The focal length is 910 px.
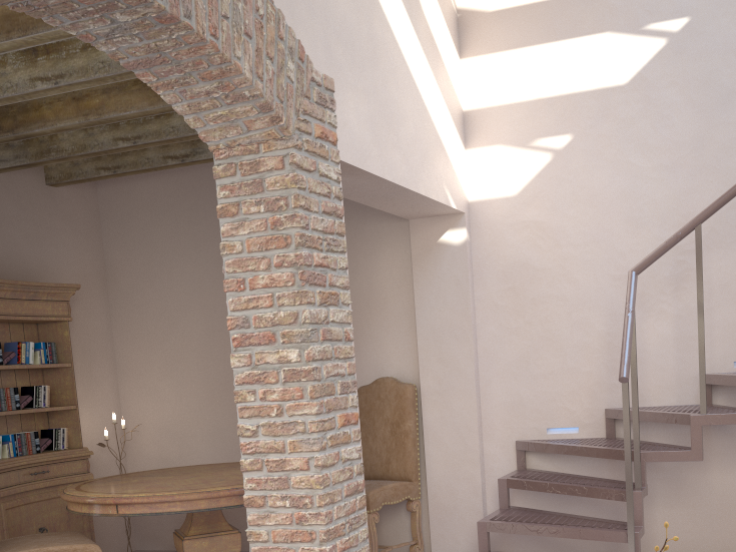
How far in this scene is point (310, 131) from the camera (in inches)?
161

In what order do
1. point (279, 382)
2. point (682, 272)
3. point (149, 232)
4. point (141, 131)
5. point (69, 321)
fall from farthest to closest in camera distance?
point (149, 232) → point (69, 321) → point (141, 131) → point (682, 272) → point (279, 382)

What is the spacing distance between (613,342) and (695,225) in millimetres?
1214

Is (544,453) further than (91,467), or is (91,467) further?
(91,467)

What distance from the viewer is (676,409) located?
5.09 metres

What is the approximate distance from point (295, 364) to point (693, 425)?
2102mm

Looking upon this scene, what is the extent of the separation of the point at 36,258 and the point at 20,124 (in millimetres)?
1360

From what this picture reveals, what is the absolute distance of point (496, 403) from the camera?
5.90m

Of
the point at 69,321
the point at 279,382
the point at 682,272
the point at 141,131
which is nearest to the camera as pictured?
the point at 279,382

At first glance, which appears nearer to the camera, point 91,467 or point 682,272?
point 682,272

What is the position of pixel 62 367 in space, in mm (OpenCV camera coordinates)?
(-2044, 624, 6303)

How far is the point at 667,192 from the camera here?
5.55 m

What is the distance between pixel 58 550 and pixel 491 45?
13.0ft

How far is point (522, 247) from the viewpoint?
590 centimetres

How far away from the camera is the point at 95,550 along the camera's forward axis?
4.34 m

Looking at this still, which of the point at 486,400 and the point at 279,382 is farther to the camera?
the point at 486,400

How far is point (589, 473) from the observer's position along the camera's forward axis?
5606 mm

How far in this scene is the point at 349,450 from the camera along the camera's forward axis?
4.08 metres

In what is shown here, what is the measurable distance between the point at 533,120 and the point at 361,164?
1.77m

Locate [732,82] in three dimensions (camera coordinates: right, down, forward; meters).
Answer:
(2.11, -1.10, 5.46)

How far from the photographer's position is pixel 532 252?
5875mm

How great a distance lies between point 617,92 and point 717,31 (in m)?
0.63

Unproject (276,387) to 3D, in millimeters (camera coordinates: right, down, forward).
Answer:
(-391, 473, 3923)
